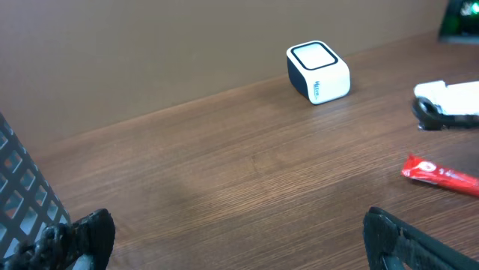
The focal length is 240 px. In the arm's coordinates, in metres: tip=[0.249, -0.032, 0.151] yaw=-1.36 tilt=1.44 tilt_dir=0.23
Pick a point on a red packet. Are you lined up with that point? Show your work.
Red packet: at (421, 169)
Going straight down, the gripper lands: below the image
Offset right in the image ≈ 0.185 m
Offset up in the image ≈ 0.150 m
Image right, in the arm's axes = (cos(yaw), sin(yaw)) = (cos(-1.36), sin(-1.36)) = (0.209, -0.978)
Image up, in the arm's axes = (-sin(yaw), cos(yaw)) = (0.978, 0.209)
Move = offset right * image right + offset up * image up = 0.185 * (0.209, -0.978) + 0.150 * (0.978, 0.209) = (0.185, -0.150) m
Goal = tip + move = (0.249, -0.032) + (0.185, -0.150) = (0.434, -0.182) m
Distance to move = sqrt(0.185^2 + (-0.150)^2) = 0.238 m
Lined up (within 0.02 m)? 0.238 >= 0.02, so no
